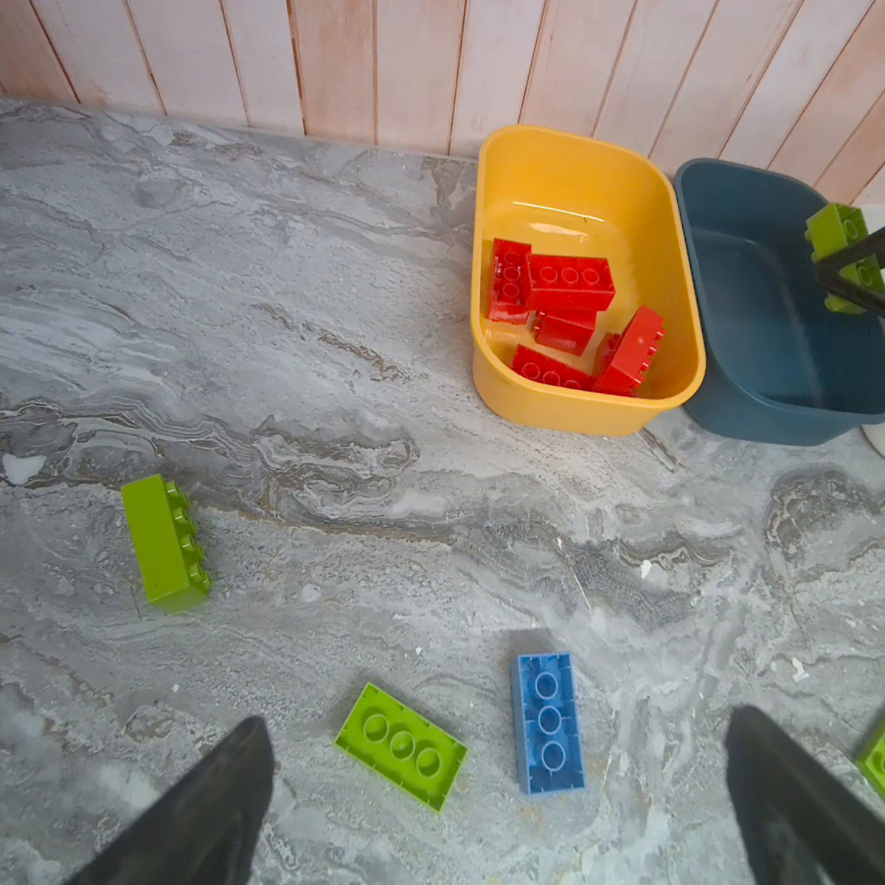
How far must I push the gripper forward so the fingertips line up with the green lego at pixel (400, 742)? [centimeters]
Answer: 10.5 cm forward.
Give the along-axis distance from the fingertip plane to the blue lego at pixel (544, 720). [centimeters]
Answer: 11.9 cm or so.
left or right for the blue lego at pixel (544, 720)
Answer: Looks like right.
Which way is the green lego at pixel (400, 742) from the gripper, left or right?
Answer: My answer: left.
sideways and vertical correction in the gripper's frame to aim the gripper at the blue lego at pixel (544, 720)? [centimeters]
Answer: The in-plane displacement from the gripper axis to the blue lego at pixel (544, 720) amounts to 2.4 cm right and 15.9 cm down.
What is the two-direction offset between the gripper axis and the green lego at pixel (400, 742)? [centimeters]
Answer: Move the gripper 5.3 cm left and 15.6 cm down.
